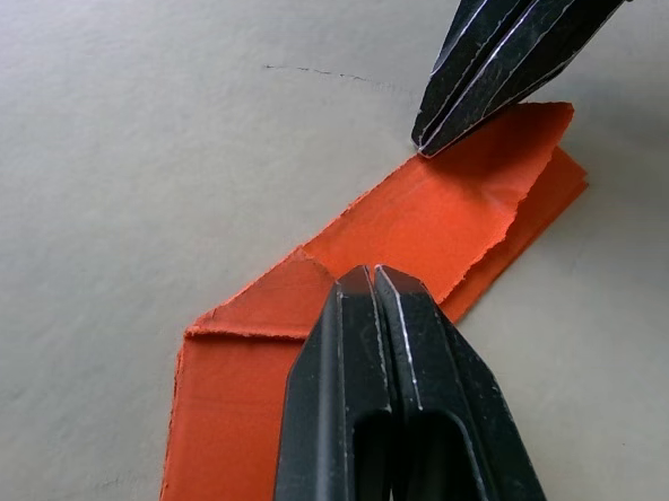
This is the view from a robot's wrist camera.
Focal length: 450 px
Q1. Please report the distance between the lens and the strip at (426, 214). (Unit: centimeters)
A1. 11.8cm

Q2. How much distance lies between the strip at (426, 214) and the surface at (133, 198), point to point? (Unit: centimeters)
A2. 7.8cm

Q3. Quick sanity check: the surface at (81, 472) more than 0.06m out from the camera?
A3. yep

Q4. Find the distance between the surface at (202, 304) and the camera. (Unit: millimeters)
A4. 105mm

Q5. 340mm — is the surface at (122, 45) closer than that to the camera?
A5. yep

